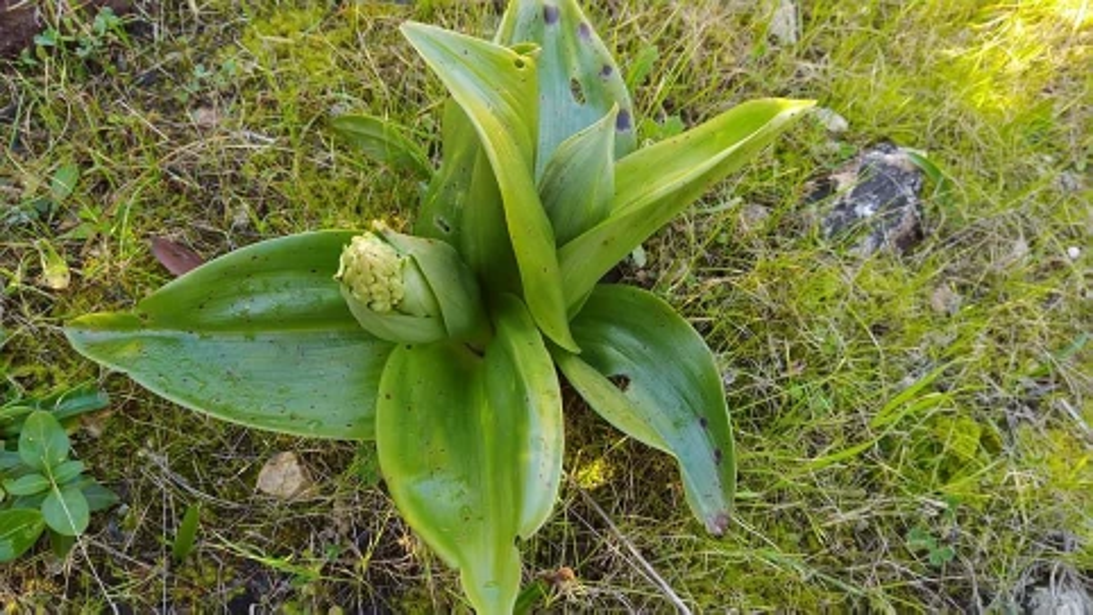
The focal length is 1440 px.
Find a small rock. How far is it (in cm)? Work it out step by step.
Position in the image: (876, 200)
Edge pixels: (840, 237), (912, 162)
Size in the image = √((912 - 840)² + (237 - 162)²) = 104 px
Actual size ≈ 5.3 cm
Depth = focal length · actual size / size in the image = 1440 · 5.3 / 104 = 73.4 cm
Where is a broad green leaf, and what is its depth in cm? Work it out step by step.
Position in the image: (252, 341)
Edge pixels: (69, 325), (388, 352)
Size in the image = √((388 - 69)² + (352 - 325)²) = 320 px
Actual size ≈ 12.6 cm
Depth = focal length · actual size / size in the image = 1440 · 12.6 / 320 = 56.7 cm
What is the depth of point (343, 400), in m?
0.578
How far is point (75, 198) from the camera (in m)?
0.669
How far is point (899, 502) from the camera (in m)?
0.671
